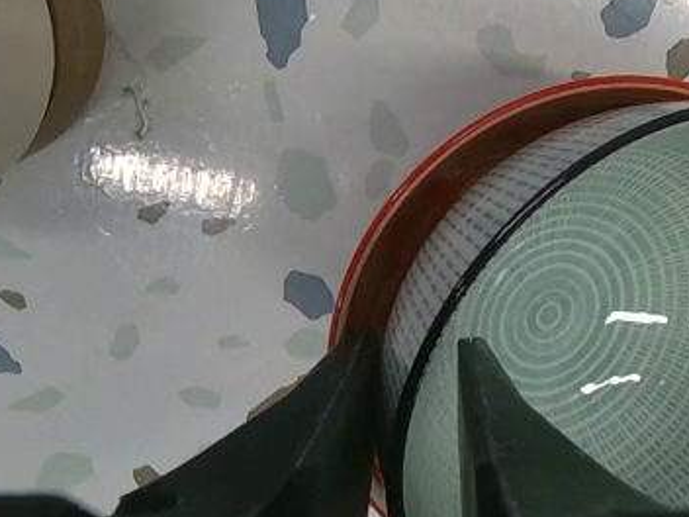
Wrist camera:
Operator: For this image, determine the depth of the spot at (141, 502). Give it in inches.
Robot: 3.1 in.
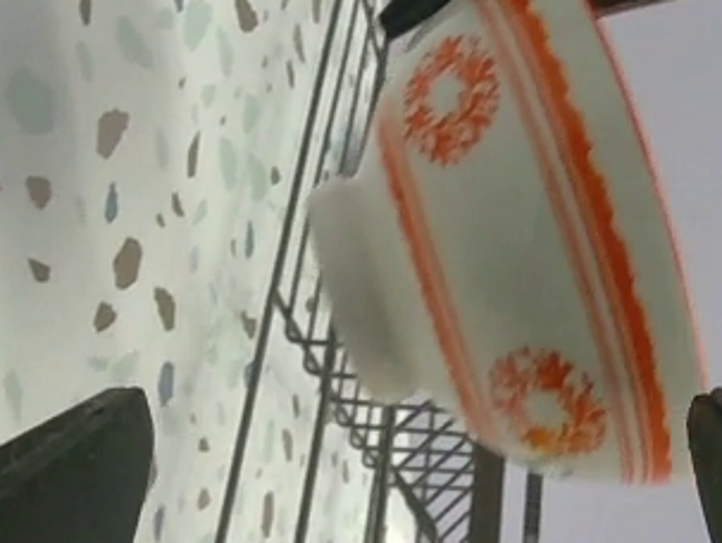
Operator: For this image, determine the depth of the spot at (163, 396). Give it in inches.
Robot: 12.6 in.
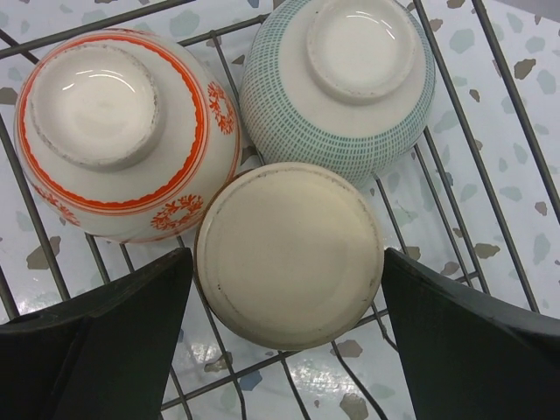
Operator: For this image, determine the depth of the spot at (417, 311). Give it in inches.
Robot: 4.2 in.
